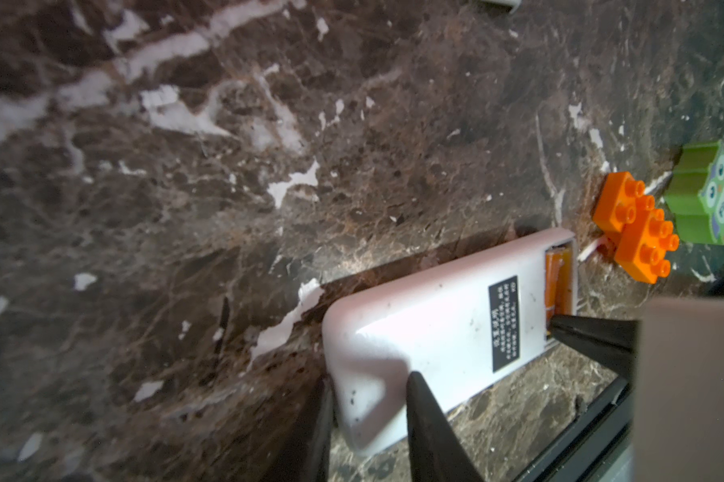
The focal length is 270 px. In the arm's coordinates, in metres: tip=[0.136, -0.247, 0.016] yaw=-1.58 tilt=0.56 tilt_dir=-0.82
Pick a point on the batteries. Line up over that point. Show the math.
Batteries: at (558, 283)
Going straight down, the gripper lands at: (364, 389)
Gap right in the image ≈ 0.099 m
Gap up in the image ≈ 0.026 m
Image right, in the arm's axes = (cos(yaw), sin(yaw)) = (cos(-1.58), sin(-1.58)) = (-0.009, -1.000)
Image up, in the arm's axes = (-sin(yaw), cos(yaw)) = (1.000, -0.009)
Move = gap right × image right + gap up × image up = 0.099 × (-0.009, -1.000) + 0.026 × (1.000, -0.009) = (0.025, -0.099) m
Target = tip + move = (0.136, -0.247) + (0.025, -0.099) = (0.161, -0.346) m
Distance to move = √(0.025² + (-0.099)²) = 0.102 m
Already lined up (within 0.02 m)? 0.102 ≥ 0.02, so no
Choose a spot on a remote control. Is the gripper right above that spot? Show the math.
Remote control: at (428, 333)
Going straight down, the gripper lands at: (364, 389)
Gap right in the image ≈ 0.023 m
Gap up in the image ≈ 0.017 m
Image right, in the arm's axes = (cos(yaw), sin(yaw)) = (cos(-1.58), sin(-1.58)) = (-0.009, -1.000)
Image up, in the arm's axes = (-sin(yaw), cos(yaw)) = (1.000, -0.009)
Move = gap right × image right + gap up × image up = 0.023 × (-0.009, -1.000) + 0.017 × (1.000, -0.009) = (0.017, -0.023) m
Target = tip + move = (0.136, -0.247) + (0.017, -0.023) = (0.153, -0.270) m
Distance to move = √(0.017² + (-0.023)²) = 0.029 m
Lined up (within 0.02 m)? 0.029 ≥ 0.02, so no
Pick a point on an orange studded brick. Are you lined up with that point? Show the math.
Orange studded brick: at (633, 229)
Going straight down, the gripper lands at: (364, 389)
Gap right in the image ≈ 0.173 m
Gap up in the image ≈ 0.047 m
Image right, in the arm's axes = (cos(yaw), sin(yaw)) = (cos(-1.58), sin(-1.58)) = (-0.009, -1.000)
Image up, in the arm's axes = (-sin(yaw), cos(yaw)) = (1.000, -0.009)
Move = gap right × image right + gap up × image up = 0.173 × (-0.009, -1.000) + 0.047 × (1.000, -0.009) = (0.045, -0.173) m
Target = tip + move = (0.136, -0.247) + (0.045, -0.173) = (0.181, -0.420) m
Distance to move = √(0.045² + (-0.173)²) = 0.179 m
Lined up (within 0.02 m)? 0.179 ≥ 0.02, so no
